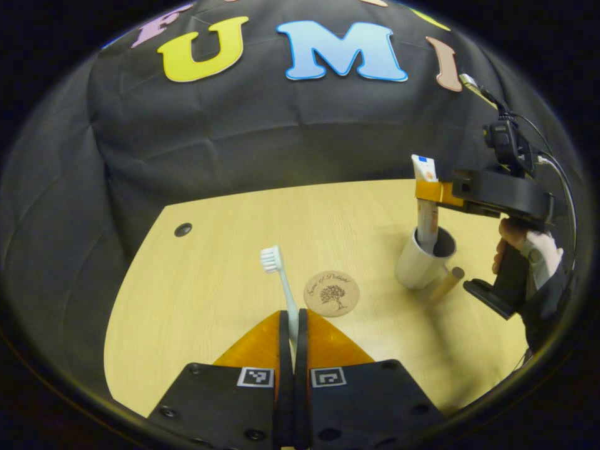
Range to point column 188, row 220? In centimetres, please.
57.6 centimetres
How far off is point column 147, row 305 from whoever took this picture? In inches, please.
13.2 inches
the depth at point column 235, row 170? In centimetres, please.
72.6 centimetres
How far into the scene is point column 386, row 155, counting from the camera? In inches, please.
27.2 inches
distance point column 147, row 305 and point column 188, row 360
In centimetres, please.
19.5 centimetres
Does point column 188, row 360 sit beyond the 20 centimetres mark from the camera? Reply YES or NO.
YES
